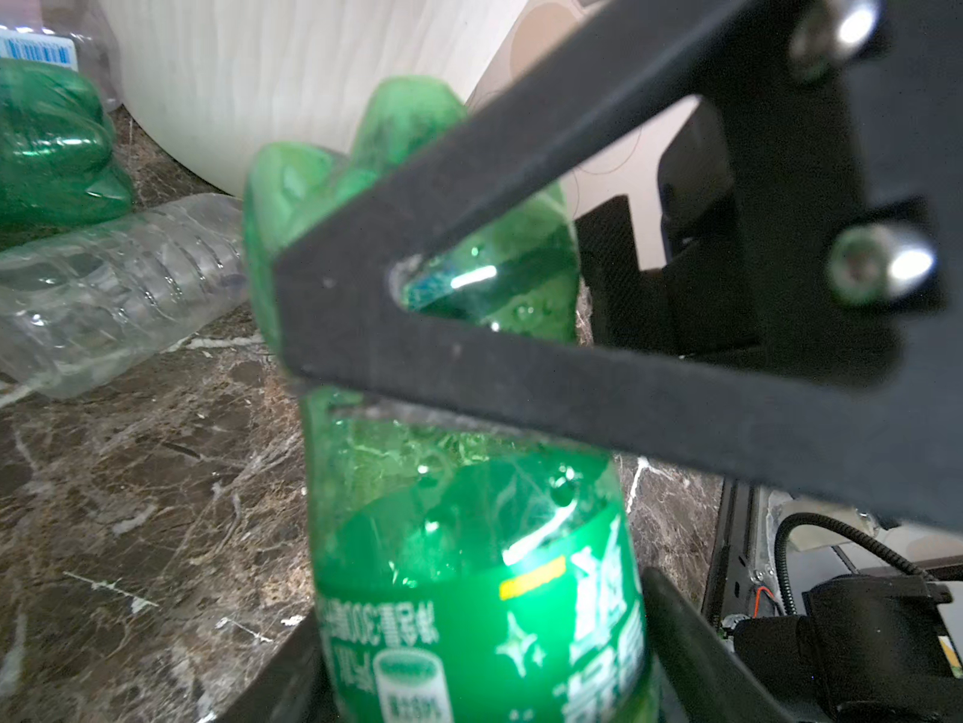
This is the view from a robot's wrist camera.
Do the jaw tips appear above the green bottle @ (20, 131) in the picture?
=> No.
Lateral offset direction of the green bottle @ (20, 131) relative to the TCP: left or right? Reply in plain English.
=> Left for the green bottle @ (20, 131).
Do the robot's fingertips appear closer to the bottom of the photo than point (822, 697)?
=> No.
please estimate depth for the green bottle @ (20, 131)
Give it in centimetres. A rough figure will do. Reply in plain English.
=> The green bottle @ (20, 131) sits about 16cm away.
